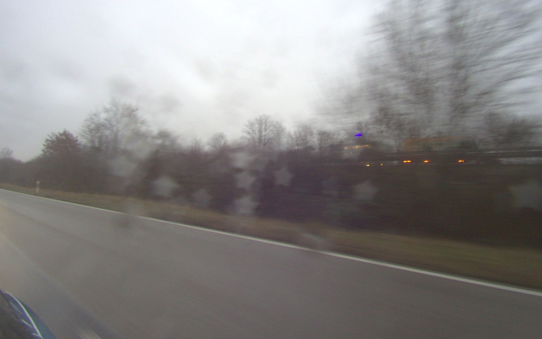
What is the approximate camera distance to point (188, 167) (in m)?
19.7

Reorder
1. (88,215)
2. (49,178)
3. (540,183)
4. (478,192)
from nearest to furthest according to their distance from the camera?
1. (540,183)
2. (478,192)
3. (88,215)
4. (49,178)

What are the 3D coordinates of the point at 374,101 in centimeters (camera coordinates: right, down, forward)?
(376, -240, 1088)

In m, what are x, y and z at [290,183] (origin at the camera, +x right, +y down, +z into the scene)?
(0.97, 0.67, 14.53)

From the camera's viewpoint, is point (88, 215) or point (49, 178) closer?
point (88, 215)

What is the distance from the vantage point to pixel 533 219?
7296 mm

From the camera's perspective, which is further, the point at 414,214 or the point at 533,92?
the point at 533,92

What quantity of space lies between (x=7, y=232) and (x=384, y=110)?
39.2ft

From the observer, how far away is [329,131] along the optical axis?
14.4 m

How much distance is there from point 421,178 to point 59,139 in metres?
42.6

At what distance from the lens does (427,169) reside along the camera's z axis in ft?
32.8

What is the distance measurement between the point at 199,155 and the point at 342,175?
10860mm

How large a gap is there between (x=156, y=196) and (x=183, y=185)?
272 cm

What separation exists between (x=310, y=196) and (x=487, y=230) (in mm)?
5413

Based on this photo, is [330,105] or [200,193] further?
[200,193]

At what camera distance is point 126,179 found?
23.9 meters

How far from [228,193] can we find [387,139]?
7.39 metres

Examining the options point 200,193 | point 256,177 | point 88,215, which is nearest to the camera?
point 88,215

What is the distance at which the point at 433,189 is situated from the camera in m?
8.98

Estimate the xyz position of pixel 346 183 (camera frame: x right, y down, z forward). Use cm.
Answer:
(354, 62, 1389)

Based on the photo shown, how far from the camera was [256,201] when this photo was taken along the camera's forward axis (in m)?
13.7

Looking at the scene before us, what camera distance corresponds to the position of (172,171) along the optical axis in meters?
17.9

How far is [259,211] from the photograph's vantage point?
12.9 m
